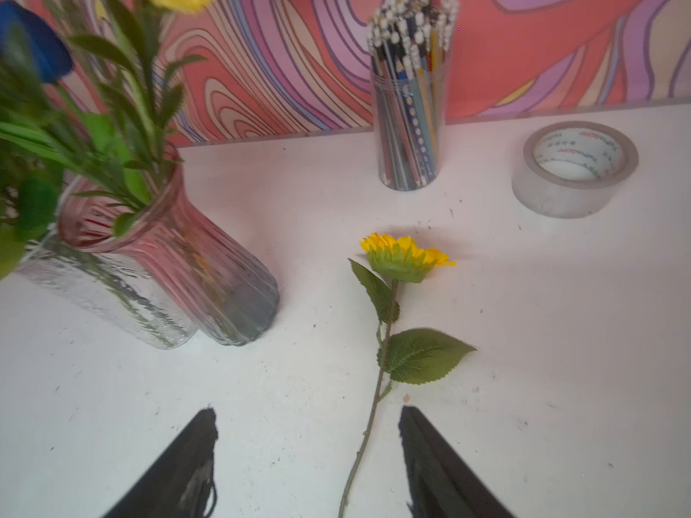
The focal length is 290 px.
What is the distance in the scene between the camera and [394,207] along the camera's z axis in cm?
41.9

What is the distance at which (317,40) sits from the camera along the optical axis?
0.446 meters

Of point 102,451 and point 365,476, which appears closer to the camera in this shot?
point 365,476

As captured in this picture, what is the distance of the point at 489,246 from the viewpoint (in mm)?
366

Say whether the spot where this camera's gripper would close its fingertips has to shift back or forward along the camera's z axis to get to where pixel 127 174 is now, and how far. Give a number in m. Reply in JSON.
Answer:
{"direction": "forward", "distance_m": 0.098}

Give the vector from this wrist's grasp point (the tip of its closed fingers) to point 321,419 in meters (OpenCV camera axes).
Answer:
(-0.015, 0.104, 0.205)

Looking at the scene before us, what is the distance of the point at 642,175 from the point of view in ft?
1.253

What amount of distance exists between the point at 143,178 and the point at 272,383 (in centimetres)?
23.6

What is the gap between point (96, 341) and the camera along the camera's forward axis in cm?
39.0

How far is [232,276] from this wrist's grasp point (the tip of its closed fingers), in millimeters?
221

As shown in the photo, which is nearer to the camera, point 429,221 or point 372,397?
point 372,397

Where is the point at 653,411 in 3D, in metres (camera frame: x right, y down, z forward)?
(0.248, 0.116, 0.271)

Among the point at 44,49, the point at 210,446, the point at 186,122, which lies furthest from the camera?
the point at 186,122

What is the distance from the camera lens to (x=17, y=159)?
0.596 ft

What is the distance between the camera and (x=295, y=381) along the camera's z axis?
0.321m

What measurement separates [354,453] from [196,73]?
613 mm

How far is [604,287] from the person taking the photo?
32.5cm

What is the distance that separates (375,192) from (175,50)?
427mm

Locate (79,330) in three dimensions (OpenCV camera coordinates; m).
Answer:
(-0.415, 0.104, 0.404)

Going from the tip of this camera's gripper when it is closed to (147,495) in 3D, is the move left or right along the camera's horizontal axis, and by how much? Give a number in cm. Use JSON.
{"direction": "left", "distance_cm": 3.1}

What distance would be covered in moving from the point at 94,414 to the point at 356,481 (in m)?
0.336

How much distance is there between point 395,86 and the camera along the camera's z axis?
0.311m

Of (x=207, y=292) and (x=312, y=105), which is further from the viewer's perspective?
(x=312, y=105)

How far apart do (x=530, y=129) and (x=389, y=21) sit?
276 millimetres

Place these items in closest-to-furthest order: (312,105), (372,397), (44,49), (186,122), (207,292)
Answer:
(44,49) → (207,292) → (372,397) → (312,105) → (186,122)

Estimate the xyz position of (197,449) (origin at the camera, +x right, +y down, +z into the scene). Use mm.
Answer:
(-41, 48, 75)

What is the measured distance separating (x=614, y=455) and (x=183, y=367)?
1.406 ft
